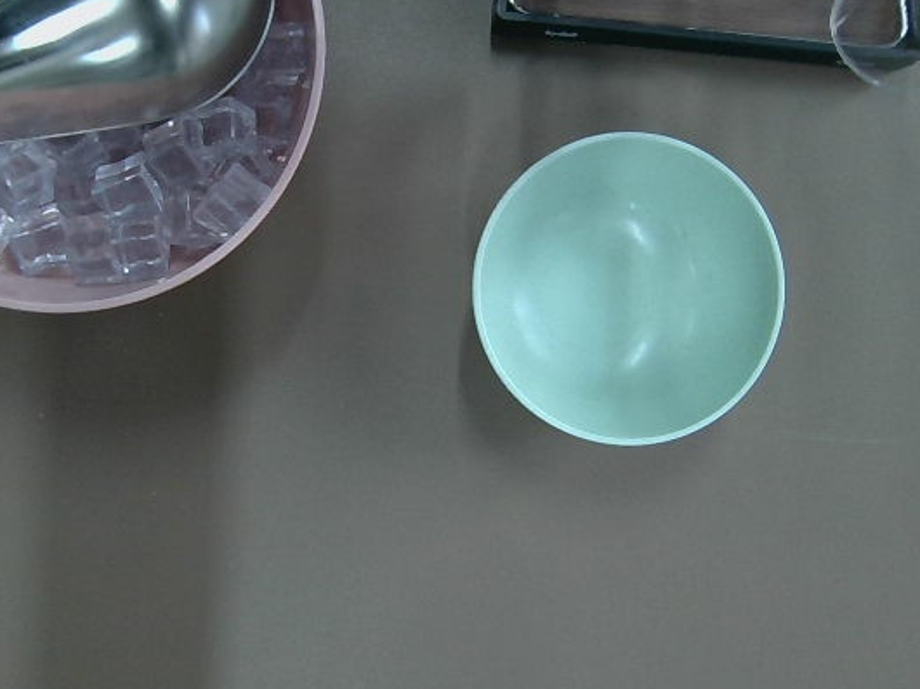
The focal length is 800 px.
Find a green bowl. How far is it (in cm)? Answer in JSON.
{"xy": [629, 275], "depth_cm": 39.5}
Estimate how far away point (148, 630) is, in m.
0.40
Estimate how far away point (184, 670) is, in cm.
39.6
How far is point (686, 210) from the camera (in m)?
0.37
